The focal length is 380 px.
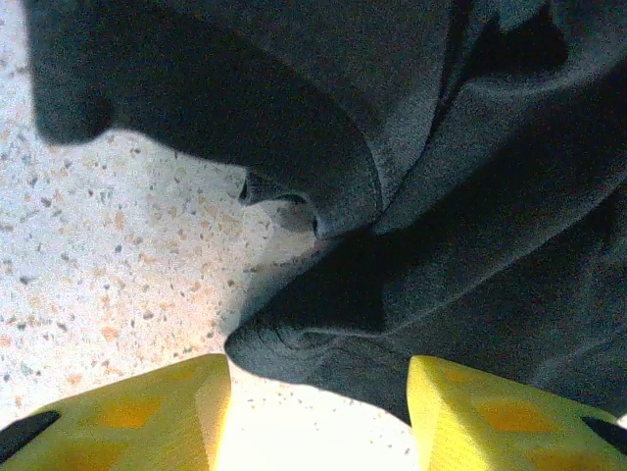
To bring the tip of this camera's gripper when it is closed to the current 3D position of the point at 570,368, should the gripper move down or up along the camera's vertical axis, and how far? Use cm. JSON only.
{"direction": "down", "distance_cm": 2.4}

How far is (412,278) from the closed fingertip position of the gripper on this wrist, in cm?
4.5

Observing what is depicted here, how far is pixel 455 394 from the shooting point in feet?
0.229

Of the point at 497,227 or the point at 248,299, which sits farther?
the point at 248,299

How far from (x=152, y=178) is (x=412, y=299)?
0.091m

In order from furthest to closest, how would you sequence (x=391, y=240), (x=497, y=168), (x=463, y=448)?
(x=391, y=240) → (x=497, y=168) → (x=463, y=448)

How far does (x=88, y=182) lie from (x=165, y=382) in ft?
0.241

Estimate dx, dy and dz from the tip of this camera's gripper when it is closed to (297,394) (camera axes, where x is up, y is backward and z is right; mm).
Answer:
(-25, -47, -7)

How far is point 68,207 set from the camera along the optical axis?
115 millimetres

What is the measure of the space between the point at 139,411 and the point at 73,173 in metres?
0.079

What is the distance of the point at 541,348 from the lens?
133mm

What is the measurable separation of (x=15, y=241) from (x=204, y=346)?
6.5cm

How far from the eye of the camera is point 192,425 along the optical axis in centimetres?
6.9

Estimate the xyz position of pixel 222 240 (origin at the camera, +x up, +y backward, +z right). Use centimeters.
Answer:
(-0.2, -12.9, -3.1)

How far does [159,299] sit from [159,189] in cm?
3.6

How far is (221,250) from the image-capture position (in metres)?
0.129

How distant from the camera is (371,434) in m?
0.150

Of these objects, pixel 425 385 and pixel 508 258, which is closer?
pixel 425 385

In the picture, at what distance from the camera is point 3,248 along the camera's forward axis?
0.365ft

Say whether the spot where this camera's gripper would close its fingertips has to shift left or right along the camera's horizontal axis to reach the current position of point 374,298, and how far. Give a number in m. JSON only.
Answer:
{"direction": "right", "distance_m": 0.019}

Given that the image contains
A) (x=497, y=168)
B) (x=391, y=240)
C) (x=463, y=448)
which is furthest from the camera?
(x=391, y=240)

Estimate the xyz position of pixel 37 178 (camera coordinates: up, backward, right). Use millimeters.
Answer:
(17, -113, -82)

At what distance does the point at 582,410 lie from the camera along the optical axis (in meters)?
0.065

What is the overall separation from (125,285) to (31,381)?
3.9 cm

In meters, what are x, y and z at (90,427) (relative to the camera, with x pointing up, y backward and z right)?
(-0.031, -0.060, -0.036)

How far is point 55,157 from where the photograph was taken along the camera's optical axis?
0.373 feet

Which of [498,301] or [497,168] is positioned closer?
[497,168]
